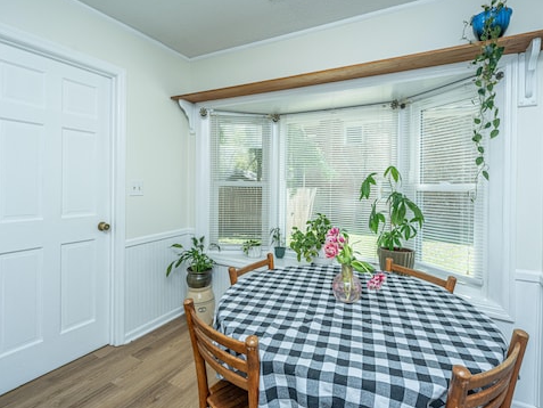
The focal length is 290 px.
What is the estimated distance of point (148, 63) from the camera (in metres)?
2.46

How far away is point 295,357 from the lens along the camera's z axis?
92cm

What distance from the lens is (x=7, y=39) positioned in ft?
5.46

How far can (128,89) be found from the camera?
2299mm

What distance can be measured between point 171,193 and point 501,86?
261 cm

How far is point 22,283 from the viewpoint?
6.08ft

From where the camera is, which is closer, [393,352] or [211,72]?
[393,352]

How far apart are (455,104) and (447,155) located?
0.36m

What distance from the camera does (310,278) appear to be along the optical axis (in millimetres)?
1686

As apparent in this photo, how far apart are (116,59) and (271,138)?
4.77ft

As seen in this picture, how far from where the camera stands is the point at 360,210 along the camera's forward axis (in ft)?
8.50

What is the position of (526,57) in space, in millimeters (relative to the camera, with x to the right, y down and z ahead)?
(1430, -823, 1600)

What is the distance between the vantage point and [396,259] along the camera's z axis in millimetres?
2093

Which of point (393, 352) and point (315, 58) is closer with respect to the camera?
point (393, 352)

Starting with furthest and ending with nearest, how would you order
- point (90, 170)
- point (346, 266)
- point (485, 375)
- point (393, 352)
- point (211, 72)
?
1. point (211, 72)
2. point (90, 170)
3. point (346, 266)
4. point (393, 352)
5. point (485, 375)

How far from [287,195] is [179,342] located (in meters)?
1.60

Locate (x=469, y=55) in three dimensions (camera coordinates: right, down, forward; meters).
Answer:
(1.16, -0.87, 1.67)

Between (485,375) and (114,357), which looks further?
(114,357)

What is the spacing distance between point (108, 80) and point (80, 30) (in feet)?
1.18

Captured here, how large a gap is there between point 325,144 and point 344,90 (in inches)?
23.8

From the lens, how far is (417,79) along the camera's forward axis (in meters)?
1.93

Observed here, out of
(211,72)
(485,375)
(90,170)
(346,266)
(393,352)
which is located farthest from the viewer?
(211,72)

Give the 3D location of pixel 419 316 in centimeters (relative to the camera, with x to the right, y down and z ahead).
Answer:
(60, 45, 121)
